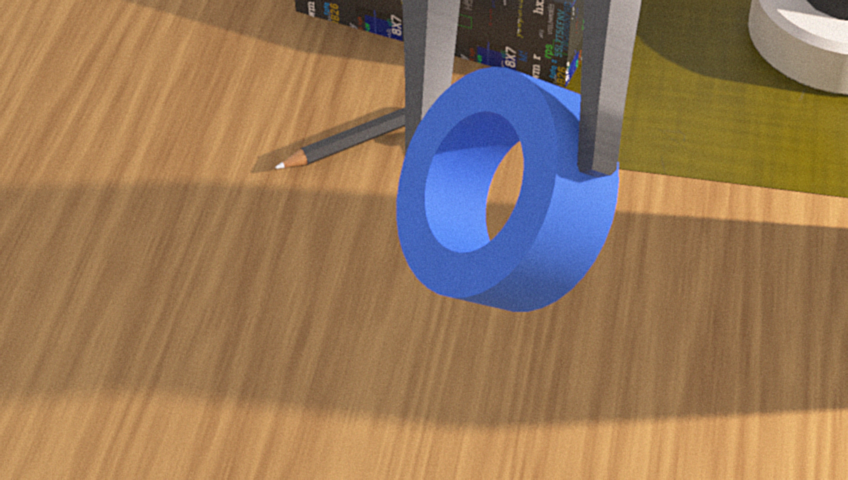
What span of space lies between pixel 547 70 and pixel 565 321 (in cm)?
16.8

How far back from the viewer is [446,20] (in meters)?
0.38

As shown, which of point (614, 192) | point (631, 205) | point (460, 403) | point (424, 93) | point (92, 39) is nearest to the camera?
point (614, 192)

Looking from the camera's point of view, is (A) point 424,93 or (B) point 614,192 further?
(A) point 424,93

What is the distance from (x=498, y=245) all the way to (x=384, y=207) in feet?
1.50

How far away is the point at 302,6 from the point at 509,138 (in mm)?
545

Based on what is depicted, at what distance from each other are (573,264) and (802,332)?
423 millimetres

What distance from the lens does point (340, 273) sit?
760 millimetres

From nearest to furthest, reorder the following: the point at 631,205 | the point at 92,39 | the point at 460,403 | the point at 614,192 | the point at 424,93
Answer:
the point at 614,192
the point at 424,93
the point at 460,403
the point at 631,205
the point at 92,39

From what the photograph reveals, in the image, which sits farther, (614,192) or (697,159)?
(697,159)

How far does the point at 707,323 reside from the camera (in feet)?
2.42

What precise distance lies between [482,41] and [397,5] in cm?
5.1

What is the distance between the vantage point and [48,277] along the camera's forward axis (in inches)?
29.94

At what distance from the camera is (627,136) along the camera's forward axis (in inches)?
32.38

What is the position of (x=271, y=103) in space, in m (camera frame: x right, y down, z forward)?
(-0.082, -0.074, 0.844)

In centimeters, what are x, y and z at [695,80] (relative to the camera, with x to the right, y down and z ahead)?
(14.8, -8.7, 85.2)

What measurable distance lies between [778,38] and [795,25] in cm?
1.3

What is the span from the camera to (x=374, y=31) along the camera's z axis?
87.9cm

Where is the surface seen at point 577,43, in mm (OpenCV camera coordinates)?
(83, -106, 843)

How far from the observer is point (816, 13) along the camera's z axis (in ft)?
2.74

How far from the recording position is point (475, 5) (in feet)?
2.74

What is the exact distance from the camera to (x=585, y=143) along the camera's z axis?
0.33 metres

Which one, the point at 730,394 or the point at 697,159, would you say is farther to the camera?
the point at 697,159
